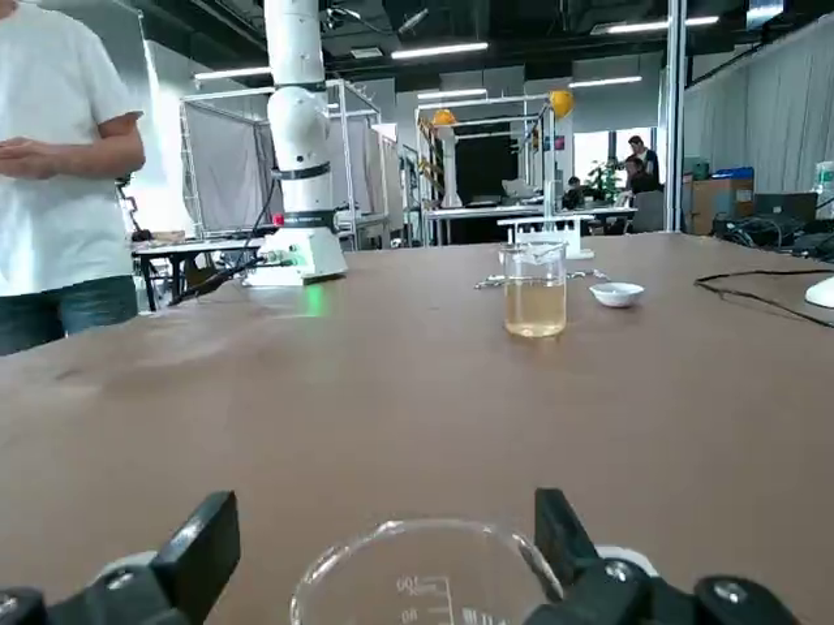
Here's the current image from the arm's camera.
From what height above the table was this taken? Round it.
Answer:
around 16 centimeters
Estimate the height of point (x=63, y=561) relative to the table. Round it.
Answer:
around 0 centimeters
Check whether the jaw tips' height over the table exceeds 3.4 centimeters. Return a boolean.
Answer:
true
